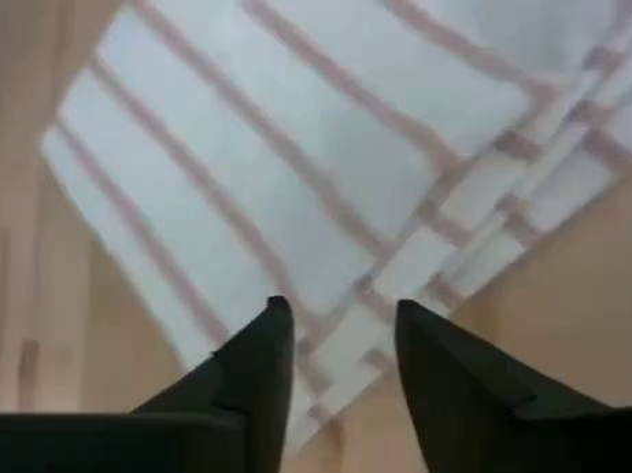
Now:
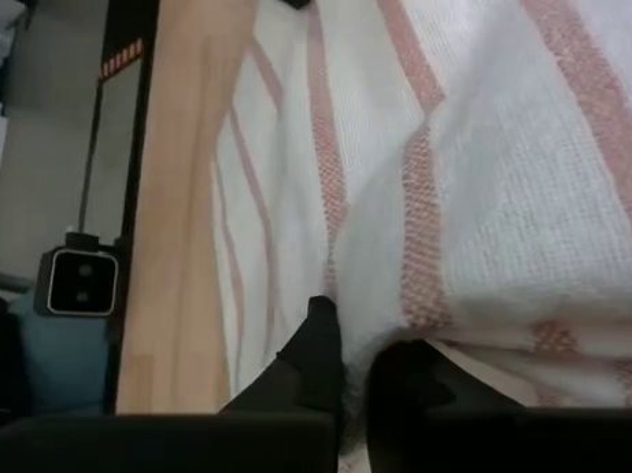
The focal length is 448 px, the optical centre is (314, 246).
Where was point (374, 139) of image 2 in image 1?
out of view
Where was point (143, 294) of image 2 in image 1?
out of view
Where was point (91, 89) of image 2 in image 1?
out of view
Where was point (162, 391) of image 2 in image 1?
[20, 267]
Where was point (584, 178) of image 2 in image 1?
out of view
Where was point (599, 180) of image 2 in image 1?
out of view
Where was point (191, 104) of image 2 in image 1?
out of view
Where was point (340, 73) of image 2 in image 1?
out of view
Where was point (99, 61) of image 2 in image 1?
out of view
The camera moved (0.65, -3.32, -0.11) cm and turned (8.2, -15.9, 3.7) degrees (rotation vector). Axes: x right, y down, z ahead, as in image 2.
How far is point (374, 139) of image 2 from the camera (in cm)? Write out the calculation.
In image 1: out of view, so can't triangulate
Depth ≈ 11.9 cm
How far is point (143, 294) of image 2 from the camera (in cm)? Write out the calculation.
In image 1: out of view, so can't triangulate
Depth ≈ 31.5 cm
